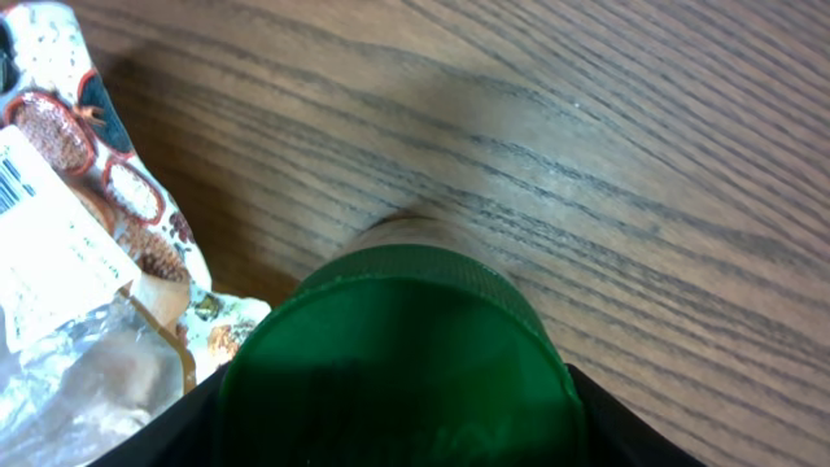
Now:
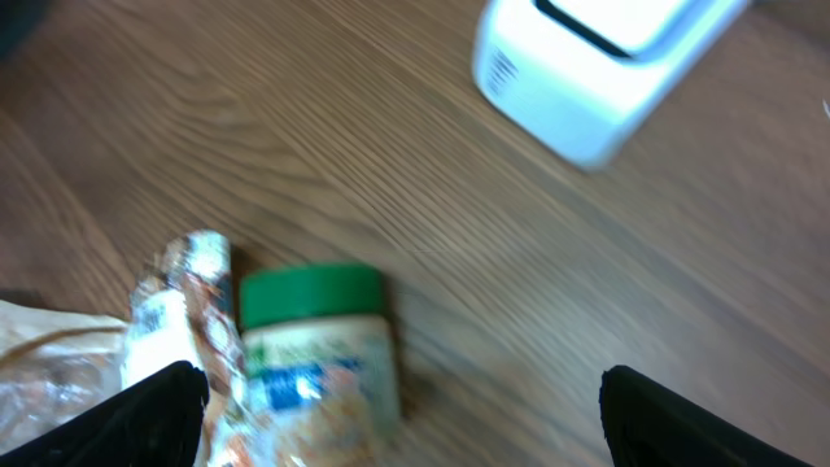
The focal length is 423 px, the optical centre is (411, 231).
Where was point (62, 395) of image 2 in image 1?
out of view
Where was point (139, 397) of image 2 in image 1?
on the gripper
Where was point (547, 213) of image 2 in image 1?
out of view
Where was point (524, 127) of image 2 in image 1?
out of view
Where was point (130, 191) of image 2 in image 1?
out of view
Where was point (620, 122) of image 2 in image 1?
out of view
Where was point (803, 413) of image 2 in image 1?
out of view
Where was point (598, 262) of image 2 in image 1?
out of view
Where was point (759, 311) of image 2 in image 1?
out of view
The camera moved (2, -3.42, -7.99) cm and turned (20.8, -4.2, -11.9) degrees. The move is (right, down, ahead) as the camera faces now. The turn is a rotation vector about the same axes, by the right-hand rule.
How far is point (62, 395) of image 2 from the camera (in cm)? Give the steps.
Match in image 1: out of view, so can't triangulate
Depth ≈ 21.3 cm
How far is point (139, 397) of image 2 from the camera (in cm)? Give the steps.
Match in image 1: it moves with the camera, so can't triangulate
Depth ≈ 7.3 cm
